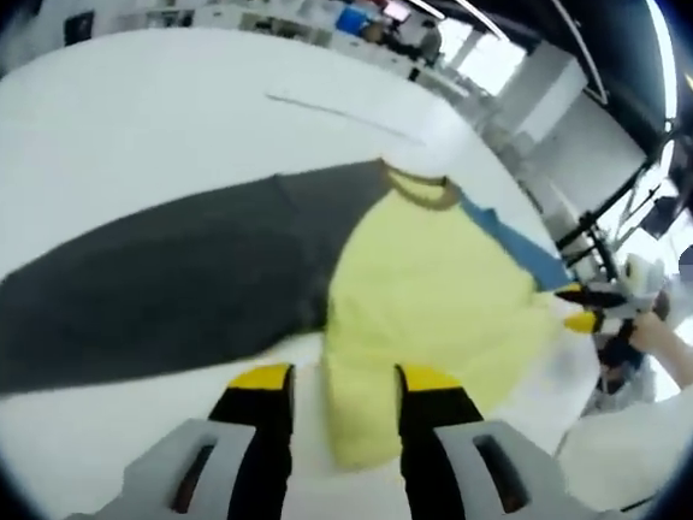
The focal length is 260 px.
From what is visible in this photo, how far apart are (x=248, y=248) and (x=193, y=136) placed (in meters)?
0.155

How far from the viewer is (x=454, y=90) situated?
216.3 centimetres

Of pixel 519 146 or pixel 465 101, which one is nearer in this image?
pixel 465 101

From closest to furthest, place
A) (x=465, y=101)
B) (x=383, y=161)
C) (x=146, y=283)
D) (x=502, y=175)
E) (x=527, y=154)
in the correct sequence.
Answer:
(x=146, y=283), (x=383, y=161), (x=502, y=175), (x=465, y=101), (x=527, y=154)

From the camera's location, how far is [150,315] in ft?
0.381

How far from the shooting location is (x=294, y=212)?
0.204 m

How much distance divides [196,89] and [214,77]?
6.3 cm

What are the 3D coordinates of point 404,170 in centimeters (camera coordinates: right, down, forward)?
(8.1, -12.3, 33.1)

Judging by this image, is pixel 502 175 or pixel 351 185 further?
pixel 502 175

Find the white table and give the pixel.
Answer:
[128,119]

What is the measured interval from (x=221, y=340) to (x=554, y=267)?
61.9cm

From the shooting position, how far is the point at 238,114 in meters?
0.256

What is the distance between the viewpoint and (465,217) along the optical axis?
0.327 meters

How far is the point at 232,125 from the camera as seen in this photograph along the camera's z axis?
9.49 inches

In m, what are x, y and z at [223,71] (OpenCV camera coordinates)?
(-0.214, -0.327, 0.316)

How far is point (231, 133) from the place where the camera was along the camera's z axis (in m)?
0.233

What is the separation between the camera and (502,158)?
2.738 meters

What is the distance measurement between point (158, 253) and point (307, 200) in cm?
13.1
